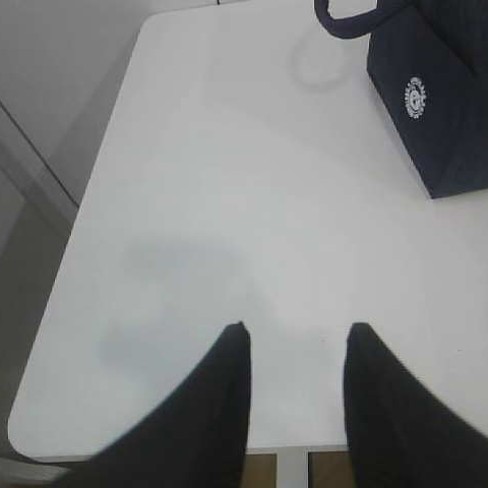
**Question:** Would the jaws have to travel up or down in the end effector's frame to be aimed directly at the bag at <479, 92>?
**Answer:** Move up.

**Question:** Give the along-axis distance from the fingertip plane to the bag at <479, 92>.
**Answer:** Something like 261 mm.

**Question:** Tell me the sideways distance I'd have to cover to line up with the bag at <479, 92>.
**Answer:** Around 129 mm right.

